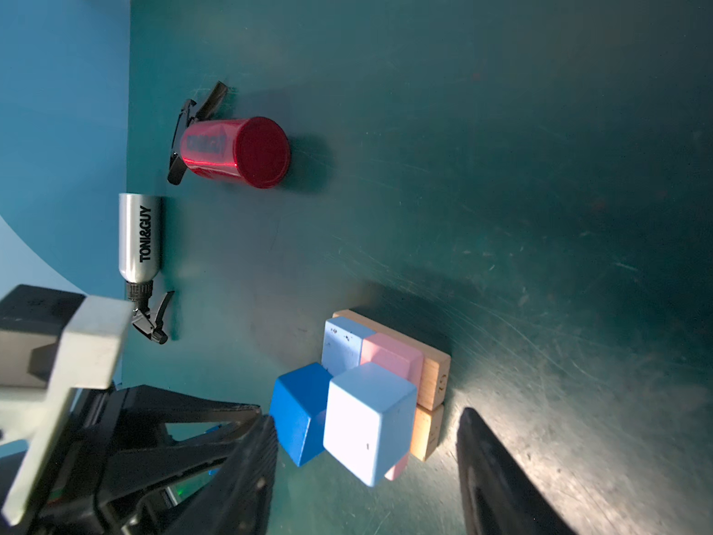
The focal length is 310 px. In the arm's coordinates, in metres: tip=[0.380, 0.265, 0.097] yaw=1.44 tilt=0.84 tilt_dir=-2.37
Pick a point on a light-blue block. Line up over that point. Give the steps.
Light-blue block: pixel (372, 398)
Going straight down, the gripper lands at: (462, 359)
Offset right in the picture ≈ -0.017 m
Offset up in the picture ≈ -0.006 m
Picture right, in the arm's axes = (cos(yaw), sin(yaw)) = (cos(1.44), sin(1.44)) = (0.130, 0.991)
Picture up, in the arm's axes = (-sin(yaw), cos(yaw)) = (-0.991, 0.130)
Move = offset right * picture right + offset up * picture up = -0.017 * (0.130, 0.991) + (-0.006) * (-0.991, 0.130) = (0.004, -0.018) m
Goal = tip + move = (0.380, 0.265) + (0.004, -0.018) = (0.384, 0.247) m
Length of the move = sqrt(0.004^2 + (-0.018)^2) = 0.018 m
Lined up before moving (within 0.02 m)? 0.018 < 0.02, so yes
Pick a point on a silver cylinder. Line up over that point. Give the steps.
Silver cylinder: pixel (139, 207)
Going straight down, the gripper lands at: (462, 359)
Offset right in the picture ≈ -0.417 m
Offset up in the picture ≈ 0.109 m
Picture right, in the arm's axes = (cos(yaw), sin(yaw)) = (cos(1.44), sin(1.44)) = (0.130, 0.991)
Picture up, in the arm's axes = (-sin(yaw), cos(yaw)) = (-0.991, 0.130)
Move = offset right * picture right + offset up * picture up = -0.417 * (0.130, 0.991) + 0.109 * (-0.991, 0.130) = (-0.162, -0.399) m
Goal = tip + move = (0.380, 0.265) + (-0.162, -0.399) = (0.218, -0.134) m
Length of the move = sqrt((-0.162)^2 + (-0.399)^2) = 0.431 m
Lined up before moving (within 0.02 m)? 0.431 >= 0.02, so no
